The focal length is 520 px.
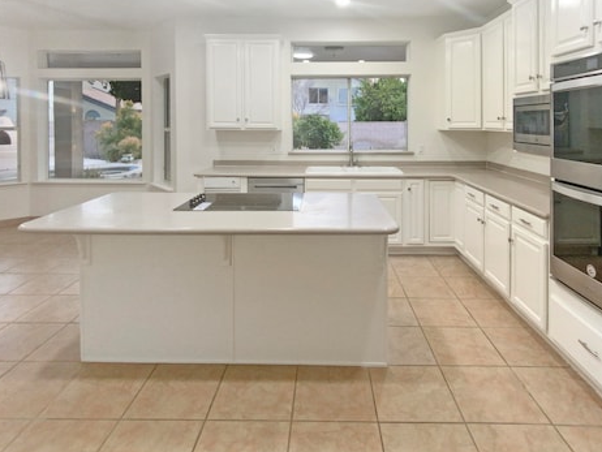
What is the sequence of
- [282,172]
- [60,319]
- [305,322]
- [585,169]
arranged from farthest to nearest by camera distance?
[282,172]
[60,319]
[305,322]
[585,169]

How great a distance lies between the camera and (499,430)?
2.21 m

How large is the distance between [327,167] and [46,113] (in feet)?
12.8

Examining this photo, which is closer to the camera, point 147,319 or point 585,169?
point 585,169

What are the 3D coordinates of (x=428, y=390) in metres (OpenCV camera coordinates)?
(0.62, 0.79, 2.56)

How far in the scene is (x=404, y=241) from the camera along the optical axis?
5120mm

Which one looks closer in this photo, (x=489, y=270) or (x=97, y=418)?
(x=97, y=418)

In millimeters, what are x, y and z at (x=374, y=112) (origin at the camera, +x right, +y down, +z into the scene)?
(826, -1270, 5705)

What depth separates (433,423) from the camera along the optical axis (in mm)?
2265

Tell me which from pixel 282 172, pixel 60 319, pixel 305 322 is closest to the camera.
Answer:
pixel 305 322

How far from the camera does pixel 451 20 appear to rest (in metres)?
5.37

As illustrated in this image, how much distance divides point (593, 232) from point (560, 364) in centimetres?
91

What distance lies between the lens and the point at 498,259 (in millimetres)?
3674

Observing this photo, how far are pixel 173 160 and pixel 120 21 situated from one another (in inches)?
67.6

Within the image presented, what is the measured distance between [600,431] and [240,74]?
4.31 meters

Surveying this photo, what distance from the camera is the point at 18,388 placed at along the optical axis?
2.63 m

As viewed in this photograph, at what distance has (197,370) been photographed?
278 cm

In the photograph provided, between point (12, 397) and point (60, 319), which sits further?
point (60, 319)

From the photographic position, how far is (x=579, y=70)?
230cm

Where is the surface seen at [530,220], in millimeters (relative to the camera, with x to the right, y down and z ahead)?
(1365, -32, 3033)

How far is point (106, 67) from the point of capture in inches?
262

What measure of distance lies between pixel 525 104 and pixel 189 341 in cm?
280

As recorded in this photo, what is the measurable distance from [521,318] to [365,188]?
6.63 feet
